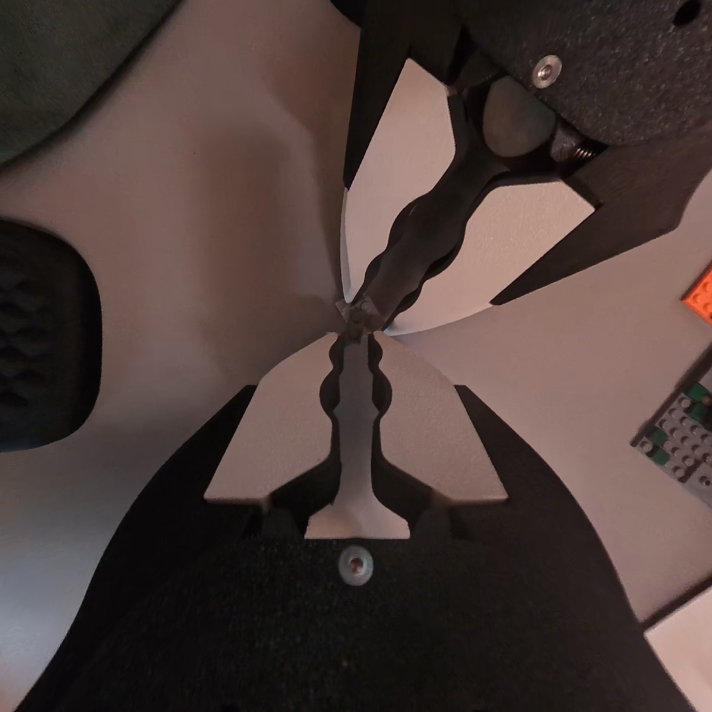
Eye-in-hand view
Given point (7, 176) and point (638, 33), the farther one from the lens is point (7, 176).
From the lens, point (45, 554) is about 18 cm away.
Depth-wise, of point (573, 256) and point (329, 239), the nearer is point (573, 256).
A string stretched from point (45, 554) to point (86, 299) would measure 16 cm.
Between point (7, 176) and point (573, 256), the distance is 28 cm.
Measured point to point, point (635, 234) and point (329, 239) are 13 cm apart.
Between point (635, 234) and point (86, 299), the object deeper in the scene is point (86, 299).
